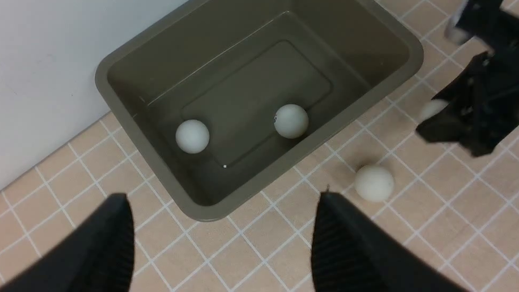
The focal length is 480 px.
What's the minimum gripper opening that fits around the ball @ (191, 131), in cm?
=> Close to 3.9cm.
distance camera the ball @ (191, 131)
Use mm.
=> It's roughly 546mm from the lens.
